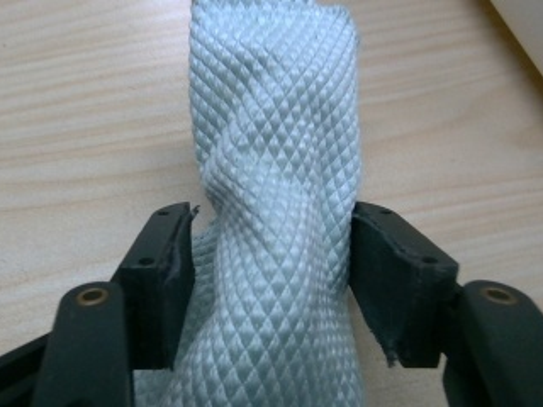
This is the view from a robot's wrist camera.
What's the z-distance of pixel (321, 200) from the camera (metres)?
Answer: 0.087
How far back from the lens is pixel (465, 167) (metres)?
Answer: 0.139
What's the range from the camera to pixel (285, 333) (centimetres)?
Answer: 6.9
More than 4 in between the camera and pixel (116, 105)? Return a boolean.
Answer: true
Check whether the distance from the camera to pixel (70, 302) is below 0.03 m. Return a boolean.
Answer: false
